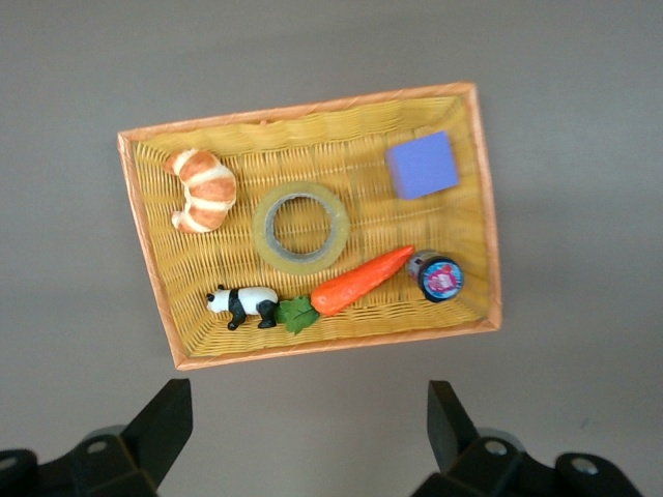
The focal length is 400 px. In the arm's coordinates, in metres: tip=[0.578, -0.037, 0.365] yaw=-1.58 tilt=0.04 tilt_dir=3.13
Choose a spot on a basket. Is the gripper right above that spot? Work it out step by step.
Basket: pixel (333, 144)
Spot straight below the gripper: (326, 271)
Error right in the picture ≈ 0.011 m
Error up in the picture ≈ 0.152 m
Picture right, in the arm's axes = (cos(yaw), sin(yaw)) = (cos(-1.58), sin(-1.58)) = (-0.009, -1.000)
Picture up, in the arm's axes = (-sin(yaw), cos(yaw)) = (1.000, -0.009)
Move = error right × picture right + error up × picture up = 0.011 × (-0.009, -1.000) + 0.152 × (1.000, -0.009) = (0.152, -0.012) m
New position = tip + move = (0.578, -0.037) + (0.152, -0.012) = (0.730, -0.049) m
Length of the move = √(0.152² + (-0.012)²) = 0.152 m
Lined up (within 0.02 m)? 0.152 ≥ 0.02, so no
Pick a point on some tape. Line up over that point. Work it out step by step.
Tape: pixel (277, 256)
Spot straight below the gripper: (326, 271)
Error right in the picture ≈ -0.057 m
Error up in the picture ≈ 0.019 m
Picture right, in the arm's axes = (cos(yaw), sin(yaw)) = (cos(-1.58), sin(-1.58)) = (-0.009, -1.000)
Picture up, in the arm's axes = (-sin(yaw), cos(yaw)) = (1.000, -0.009)
Move = error right × picture right + error up × picture up = -0.057 × (-0.009, -1.000) + 0.019 × (1.000, -0.009) = (0.020, 0.057) m
New position = tip + move = (0.578, -0.037) + (0.020, 0.057) = (0.598, 0.020) m
Length of the move = √(0.020² + 0.057²) = 0.060 m
Lined up before the move (within 0.02 m)? 0.060 ≥ 0.02, so no
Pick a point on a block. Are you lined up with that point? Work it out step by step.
Block: pixel (422, 165)
Spot straight below the gripper: (326, 271)
Error right in the picture ≈ 0.108 m
Error up in the picture ≈ 0.120 m
Picture right, in the arm's axes = (cos(yaw), sin(yaw)) = (cos(-1.58), sin(-1.58)) = (-0.009, -1.000)
Picture up, in the arm's axes = (-sin(yaw), cos(yaw)) = (1.000, -0.009)
Move = error right × picture right + error up × picture up = 0.108 × (-0.009, -1.000) + 0.120 × (1.000, -0.009) = (0.119, -0.109) m
New position = tip + move = (0.578, -0.037) + (0.119, -0.109) = (0.697, -0.146) m
Length of the move = √(0.119² + (-0.109)²) = 0.161 m
Lined up (within 0.02 m)? 0.161 ≥ 0.02, so no
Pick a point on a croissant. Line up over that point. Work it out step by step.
Croissant: pixel (210, 185)
Spot straight below the gripper: (326, 271)
Error right in the picture ≈ -0.129 m
Error up in the picture ≈ 0.102 m
Picture right, in the arm's axes = (cos(yaw), sin(yaw)) = (cos(-1.58), sin(-1.58)) = (-0.009, -1.000)
Picture up, in the arm's axes = (-sin(yaw), cos(yaw)) = (1.000, -0.009)
Move = error right × picture right + error up × picture up = -0.129 × (-0.009, -1.000) + 0.102 × (1.000, -0.009) = (0.103, 0.128) m
New position = tip + move = (0.578, -0.037) + (0.103, 0.128) = (0.681, 0.091) m
Length of the move = √(0.103² + 0.128²) = 0.164 m
Lined up before the move (within 0.02 m)? 0.164 ≥ 0.02, so no
